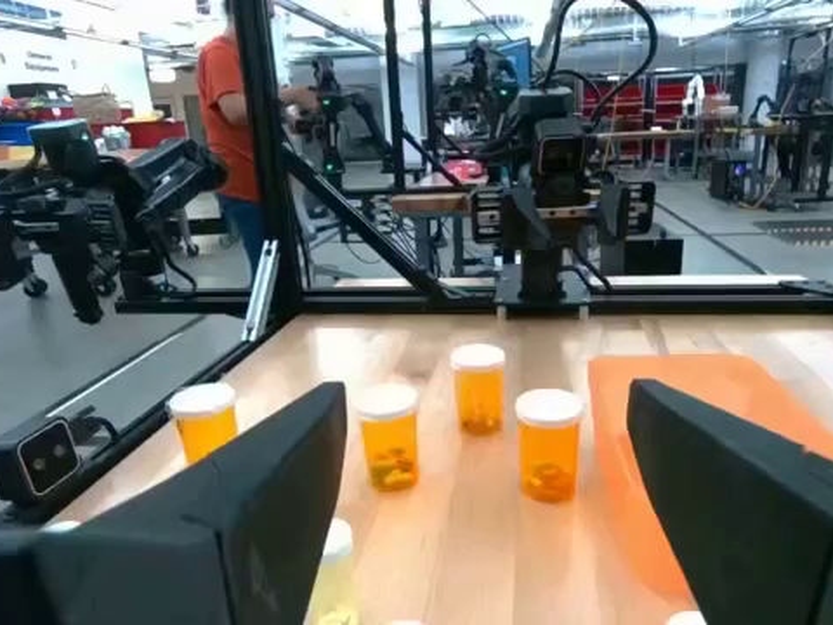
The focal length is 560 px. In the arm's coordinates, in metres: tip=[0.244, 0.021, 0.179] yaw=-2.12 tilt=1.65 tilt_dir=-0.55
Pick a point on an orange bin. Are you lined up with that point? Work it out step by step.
Orange bin: pixel (722, 379)
Where the gripper would land if it went straight down: below the image
Offset right in the image ~ 0.202 m
Offset up in the image ~ 0.310 m
Image right, in the arm's axes = (cos(yaw), sin(yaw)) = (cos(-2.12), sin(-2.12)) = (-0.522, -0.853)
Image up, in the arm's axes = (-sin(yaw), cos(yaw)) = (0.853, -0.522)
Move = offset right * image right + offset up * image up = 0.202 * (-0.522, -0.853) + 0.310 * (0.853, -0.522) = (0.159, -0.334) m
Goal = tip + move = (0.244, 0.021) + (0.159, -0.334) = (0.403, -0.313) m
Length of the move = sqrt(0.159**2 + (-0.334)**2) = 0.370 m
Lined up (within 0.02 m)? 0.370 >= 0.02, so no
